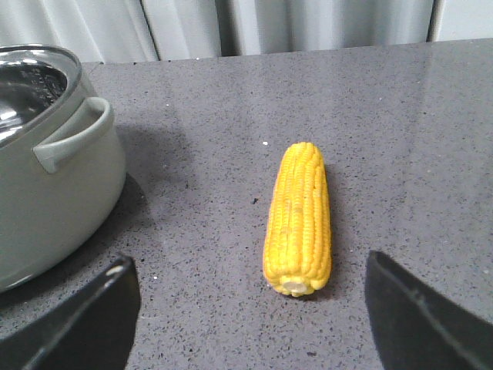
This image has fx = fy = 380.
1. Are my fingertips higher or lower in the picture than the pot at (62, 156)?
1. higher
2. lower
2.
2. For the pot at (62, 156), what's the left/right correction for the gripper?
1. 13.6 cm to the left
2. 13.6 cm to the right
1.
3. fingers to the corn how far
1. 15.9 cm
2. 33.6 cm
1.
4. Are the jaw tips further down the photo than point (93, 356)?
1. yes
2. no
2.
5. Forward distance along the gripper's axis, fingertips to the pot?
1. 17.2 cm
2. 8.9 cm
1.
